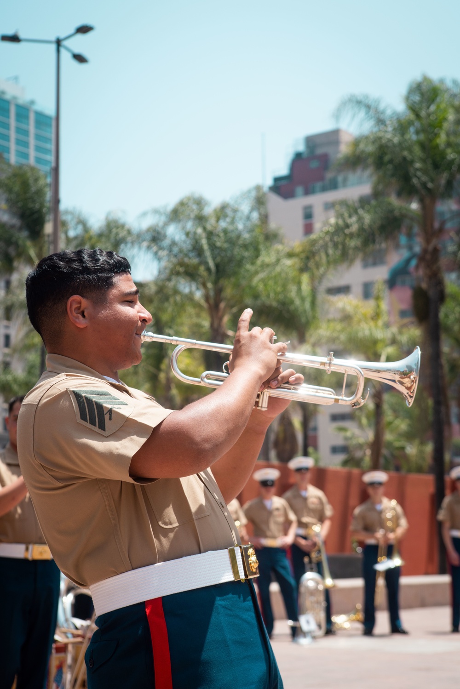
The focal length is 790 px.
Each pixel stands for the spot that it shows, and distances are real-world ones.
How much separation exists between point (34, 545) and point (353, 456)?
42.5 metres

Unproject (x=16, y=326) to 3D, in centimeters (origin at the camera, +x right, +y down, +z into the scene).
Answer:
(-674, -57, 2502)

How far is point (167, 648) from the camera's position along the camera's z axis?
6.26ft

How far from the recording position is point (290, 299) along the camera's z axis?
76.3 ft

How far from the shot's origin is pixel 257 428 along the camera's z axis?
2564 mm

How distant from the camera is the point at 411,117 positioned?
1817cm

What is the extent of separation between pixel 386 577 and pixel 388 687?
4.36 meters

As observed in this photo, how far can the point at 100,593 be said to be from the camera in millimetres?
1991

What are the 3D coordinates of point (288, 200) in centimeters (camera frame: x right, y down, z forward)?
(525, -1300, 7150)

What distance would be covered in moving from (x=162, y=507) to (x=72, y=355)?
50 centimetres

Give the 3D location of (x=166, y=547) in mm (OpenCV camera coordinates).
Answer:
(-157, 504, 1963)

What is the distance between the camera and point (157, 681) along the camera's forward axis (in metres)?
1.90

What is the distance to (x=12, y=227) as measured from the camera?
2197cm

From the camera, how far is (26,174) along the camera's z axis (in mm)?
21438

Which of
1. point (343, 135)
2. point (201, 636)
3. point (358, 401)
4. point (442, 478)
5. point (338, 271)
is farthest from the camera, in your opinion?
point (343, 135)

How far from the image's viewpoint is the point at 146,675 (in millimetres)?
1911

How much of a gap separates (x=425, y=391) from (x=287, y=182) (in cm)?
5177

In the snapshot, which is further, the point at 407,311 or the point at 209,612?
the point at 407,311

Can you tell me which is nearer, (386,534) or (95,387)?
(95,387)

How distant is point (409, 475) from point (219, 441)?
1623 cm

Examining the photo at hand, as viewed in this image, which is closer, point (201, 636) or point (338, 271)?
point (201, 636)

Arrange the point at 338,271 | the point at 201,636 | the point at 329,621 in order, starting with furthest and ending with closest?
the point at 338,271
the point at 329,621
the point at 201,636

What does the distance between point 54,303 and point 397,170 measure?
665 inches
